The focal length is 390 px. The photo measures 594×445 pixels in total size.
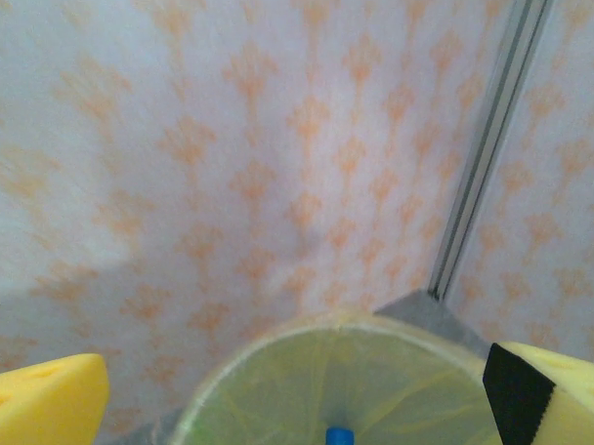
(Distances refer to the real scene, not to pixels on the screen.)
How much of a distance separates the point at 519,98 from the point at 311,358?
0.51m

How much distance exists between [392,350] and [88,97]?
0.34 metres

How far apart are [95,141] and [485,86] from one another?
0.55 m

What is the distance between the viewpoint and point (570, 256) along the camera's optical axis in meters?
0.59

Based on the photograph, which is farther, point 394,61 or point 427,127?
point 427,127

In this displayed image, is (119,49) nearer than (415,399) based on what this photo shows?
Yes

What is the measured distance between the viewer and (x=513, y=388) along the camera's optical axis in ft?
0.27

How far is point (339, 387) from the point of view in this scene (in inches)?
14.81

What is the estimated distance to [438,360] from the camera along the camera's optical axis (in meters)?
0.33

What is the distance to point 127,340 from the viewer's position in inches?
17.93

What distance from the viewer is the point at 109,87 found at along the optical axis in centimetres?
31.4

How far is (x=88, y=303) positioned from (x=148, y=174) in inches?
6.19

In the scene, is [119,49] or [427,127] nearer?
[119,49]

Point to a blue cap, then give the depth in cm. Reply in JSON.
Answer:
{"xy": [340, 437], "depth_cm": 40.6}

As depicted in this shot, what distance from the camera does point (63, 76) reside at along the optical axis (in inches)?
11.54

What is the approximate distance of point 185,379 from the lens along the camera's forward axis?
54.6cm

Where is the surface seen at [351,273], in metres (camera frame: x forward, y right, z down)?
(0.646, 0.091, 0.086)

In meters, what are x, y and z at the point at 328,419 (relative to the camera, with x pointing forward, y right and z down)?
(0.404, 0.033, 0.207)
